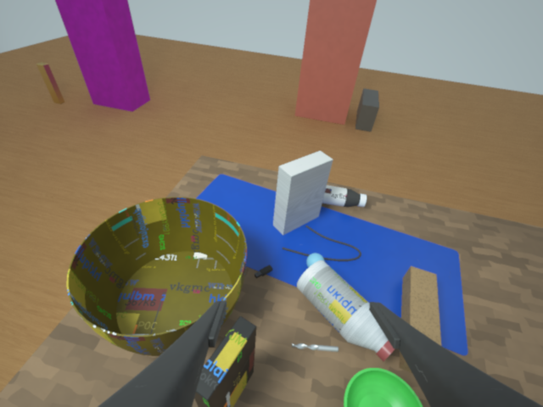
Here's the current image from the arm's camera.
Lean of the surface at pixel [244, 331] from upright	90°
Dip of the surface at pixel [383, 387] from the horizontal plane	36°
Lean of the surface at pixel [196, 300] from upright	90°
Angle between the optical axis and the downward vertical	48°
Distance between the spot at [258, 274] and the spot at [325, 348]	16 cm
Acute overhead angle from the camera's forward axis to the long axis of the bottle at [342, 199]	83°
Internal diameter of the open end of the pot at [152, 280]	23 cm
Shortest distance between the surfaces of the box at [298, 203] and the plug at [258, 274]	9 cm
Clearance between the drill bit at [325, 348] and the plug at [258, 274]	13 cm
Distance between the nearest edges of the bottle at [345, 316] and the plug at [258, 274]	6 cm
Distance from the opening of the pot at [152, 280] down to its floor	12 cm
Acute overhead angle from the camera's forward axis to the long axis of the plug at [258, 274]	51°
